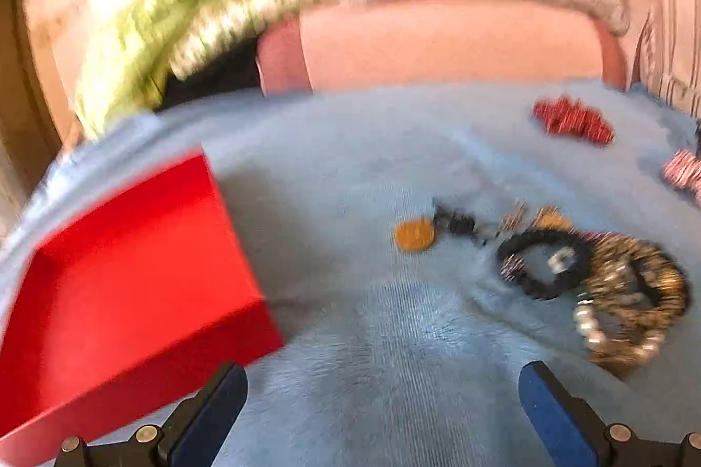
Q1. Width of the gold pendant please. No need to be exact.
A1. 3 cm

Q2. Judging from the image, how far is the gold pendant @ (413, 234) from the red tray @ (125, 298)?
(1) 21 cm (2) 11 cm
A2. 1

